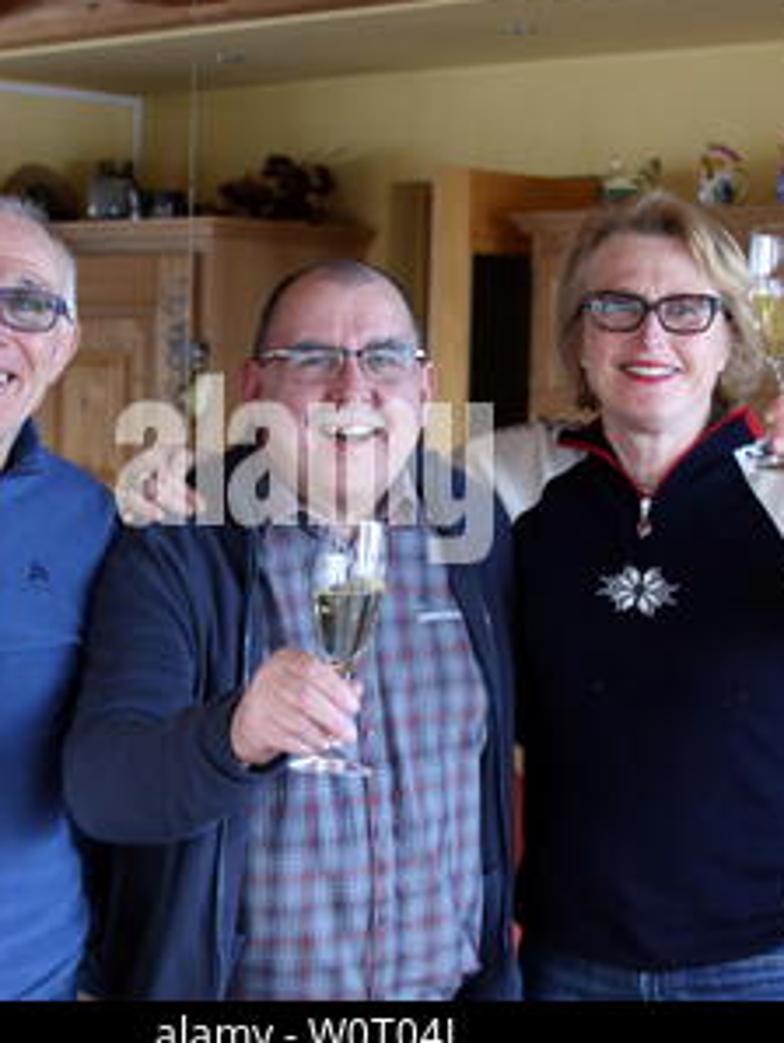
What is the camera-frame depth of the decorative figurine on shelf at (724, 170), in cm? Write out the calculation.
Opposite edges: (721, 143), (721, 205)
Real size across the view ≈ 18.9 cm
Apparent size = 205 − 143 = 62 px
Focal length ≈ 2010 px
Distance from the camera = focal length × real size / apparent size = 2010 × 18.9 / 62 = 612.7 cm
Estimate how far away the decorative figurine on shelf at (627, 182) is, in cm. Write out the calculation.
Opposite edges: (599, 180), (662, 175)
Real size across the view ≈ 19.8 cm
Apparent size = √((662 − 599)² + (180 − 175)²) = 63 px
Distance from the camera = focal length × real size / apparent size = 2010 × 19.8 / 63 = 631.7 cm
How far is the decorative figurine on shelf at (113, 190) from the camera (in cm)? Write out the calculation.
Opposite edges: (113, 159), (113, 220)
Real size across the view ≈ 22.7 cm
Apparent size = 220 − 159 = 61 px
Distance from the camera = focal length × real size / apparent size = 2010 × 22.7 / 61 = 748.0 cm
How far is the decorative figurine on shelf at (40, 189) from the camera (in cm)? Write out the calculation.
Opposite edges: (11, 171), (81, 212)
Real size across the view ≈ 31.0 cm
Apparent size = √((81 − 11)² + (212 − 171)²) = 81 px
Distance from the camera = focal length × real size / apparent size = 2010 × 31.0 / 81 = 769.3 cm
